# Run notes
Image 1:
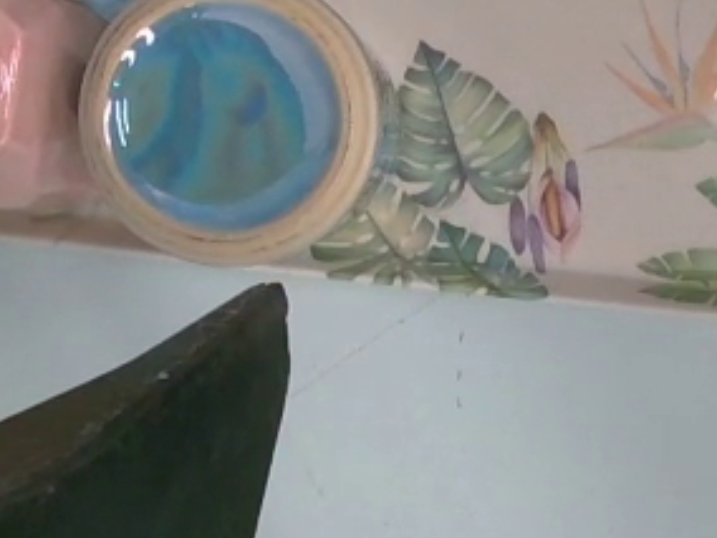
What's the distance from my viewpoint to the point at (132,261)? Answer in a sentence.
The point at (132,261) has a depth from the camera of 41.0 centimeters.

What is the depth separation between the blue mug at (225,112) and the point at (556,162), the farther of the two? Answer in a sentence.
The camera's distance to the point at (556,162) is greater than its distance to the blue mug at (225,112) by 10.6 centimeters.

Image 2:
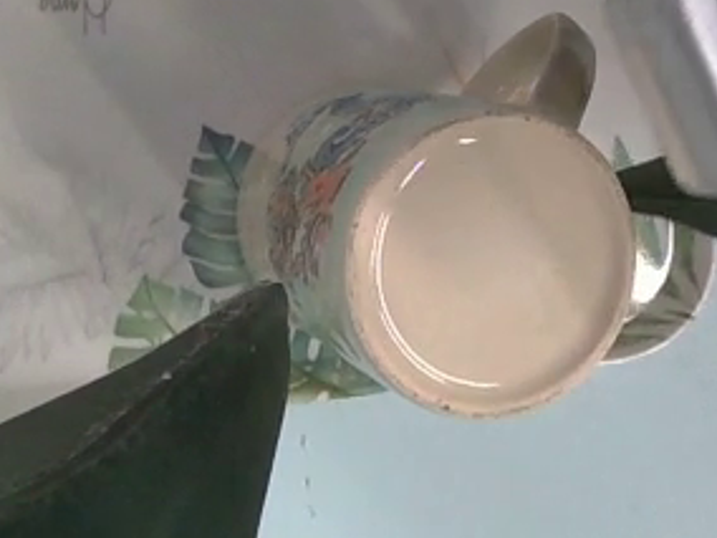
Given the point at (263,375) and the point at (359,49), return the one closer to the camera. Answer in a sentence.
Between the point at (359,49) and the point at (263,375), the nearer to the camera turns out to be the point at (263,375).

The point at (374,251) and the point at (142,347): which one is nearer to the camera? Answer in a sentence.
Comparing the point at (374,251) with the point at (142,347), the nearer to the camera is the point at (374,251).

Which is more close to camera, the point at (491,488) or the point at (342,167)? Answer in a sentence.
In this photo, of the point at (491,488) and the point at (342,167), the one closer to the camera is the point at (342,167).

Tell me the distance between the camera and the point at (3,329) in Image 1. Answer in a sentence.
The point at (3,329) in Image 1 sits 41.8 centimeters from the camera.

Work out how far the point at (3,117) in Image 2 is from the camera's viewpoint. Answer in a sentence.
The camera's distance to the point at (3,117) in Image 2 comes out to 34.0 centimeters.

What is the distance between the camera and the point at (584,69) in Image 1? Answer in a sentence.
The distance between the lens and the point at (584,69) in Image 1 is 38.3 centimeters.

